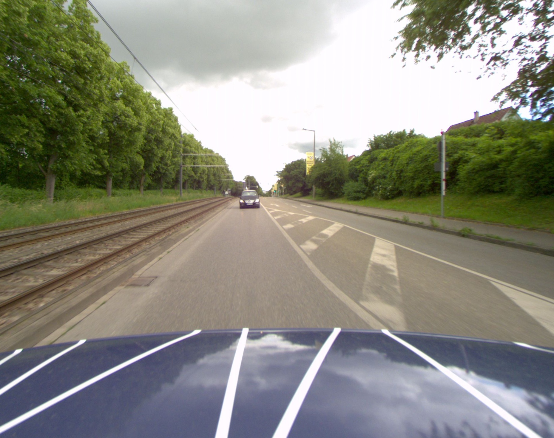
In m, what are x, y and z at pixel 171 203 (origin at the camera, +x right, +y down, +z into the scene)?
(-13.01, -1.90, 31.77)

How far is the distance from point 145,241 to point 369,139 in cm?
2763

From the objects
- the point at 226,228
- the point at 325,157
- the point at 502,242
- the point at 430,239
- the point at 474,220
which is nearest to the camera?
the point at 502,242

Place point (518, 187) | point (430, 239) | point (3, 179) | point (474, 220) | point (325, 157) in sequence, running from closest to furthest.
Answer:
1. point (430, 239)
2. point (474, 220)
3. point (518, 187)
4. point (3, 179)
5. point (325, 157)

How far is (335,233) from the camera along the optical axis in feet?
35.2

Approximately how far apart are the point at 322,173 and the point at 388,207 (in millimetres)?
14714

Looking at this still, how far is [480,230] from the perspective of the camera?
11.5m

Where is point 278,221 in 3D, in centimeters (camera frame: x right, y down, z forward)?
(-1, 9, 1430)

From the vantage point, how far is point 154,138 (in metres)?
30.3

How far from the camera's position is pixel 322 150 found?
35518mm

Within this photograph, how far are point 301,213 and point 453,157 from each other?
33.2 ft

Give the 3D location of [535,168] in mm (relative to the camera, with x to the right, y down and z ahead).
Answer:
(11205, -2289, 13160)

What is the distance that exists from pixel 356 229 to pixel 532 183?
8306 millimetres

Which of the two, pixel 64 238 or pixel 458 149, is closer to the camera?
pixel 64 238

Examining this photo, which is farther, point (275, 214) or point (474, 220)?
point (275, 214)

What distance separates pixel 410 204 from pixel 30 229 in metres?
22.0

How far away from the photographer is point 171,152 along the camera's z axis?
37.9m

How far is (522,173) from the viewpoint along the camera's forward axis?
44.5ft

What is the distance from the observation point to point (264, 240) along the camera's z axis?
922 centimetres

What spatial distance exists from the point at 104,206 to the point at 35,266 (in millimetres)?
13568

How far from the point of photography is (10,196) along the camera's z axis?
44.8ft

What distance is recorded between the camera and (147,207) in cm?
2410

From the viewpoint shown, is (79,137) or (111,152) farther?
(111,152)
